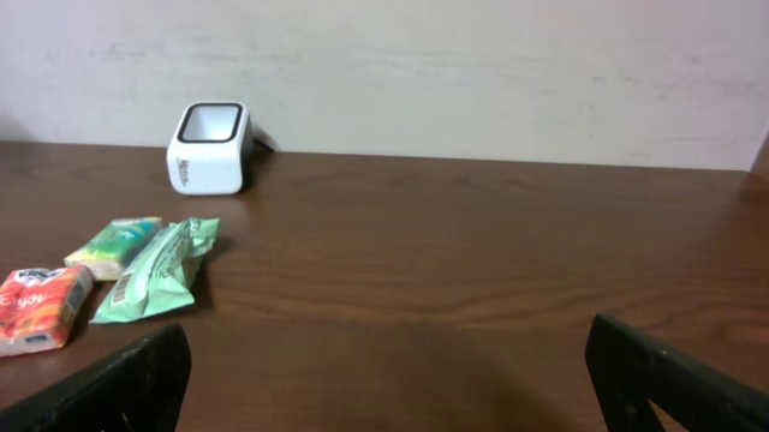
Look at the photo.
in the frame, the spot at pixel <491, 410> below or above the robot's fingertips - below
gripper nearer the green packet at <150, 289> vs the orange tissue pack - the green packet
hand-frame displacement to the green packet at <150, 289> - left 178 mm, down 105 mm and forward 174 mm
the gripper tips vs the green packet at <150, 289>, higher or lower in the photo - lower
